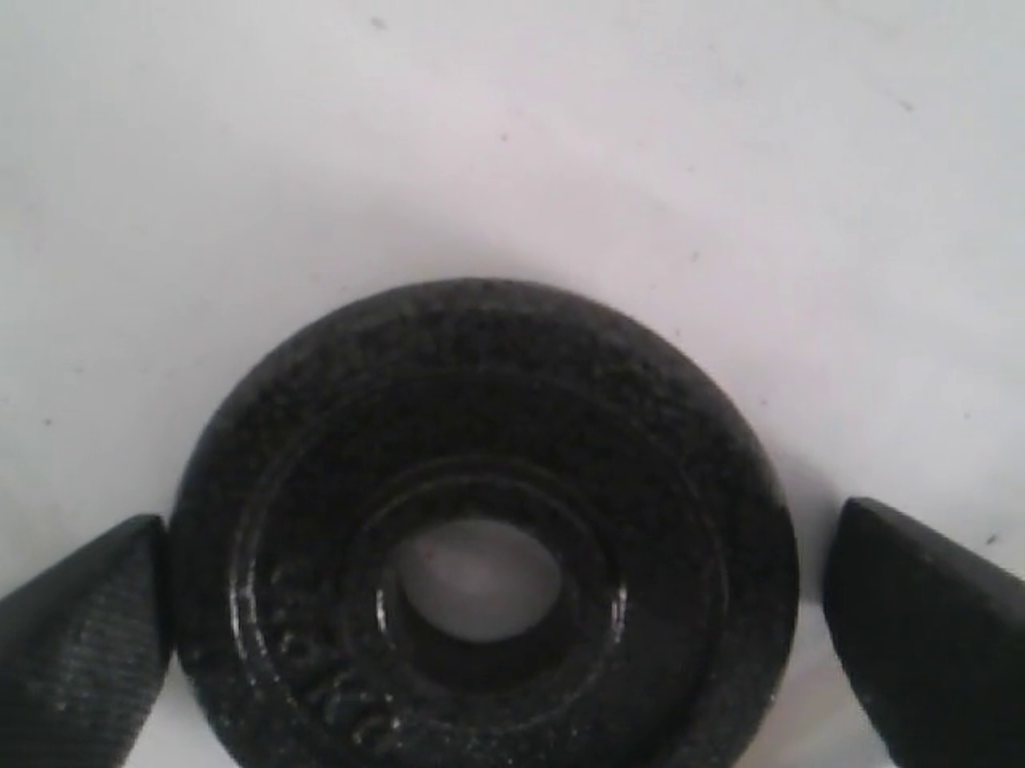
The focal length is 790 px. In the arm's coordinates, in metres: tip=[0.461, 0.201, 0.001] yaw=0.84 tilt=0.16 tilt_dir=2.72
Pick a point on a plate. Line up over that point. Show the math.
Plate: pixel (641, 480)
Where the gripper would land: (505, 559)
Gap right in the picture ~ 0.019 m
Gap up in the picture ~ 0.017 m
Picture right, in the arm's axes = (cos(yaw), sin(yaw)) = (cos(0.84), sin(0.84)) = (0.667, 0.745)
Picture up, in the arm's axes = (-sin(yaw), cos(yaw)) = (-0.745, 0.667)
Move = gap right * picture right + gap up * picture up = 0.019 * (0.667, 0.745) + 0.017 * (-0.745, 0.667) = (0.000, 0.025) m
New position = tip + move = (0.461, 0.201) + (0.000, 0.025) = (0.461, 0.226) m
Distance to move = sqrt(0.000**2 + 0.025**2) = 0.025 m
Lined up to begin with (within 0.02 m)? 0.025 >= 0.02, so no
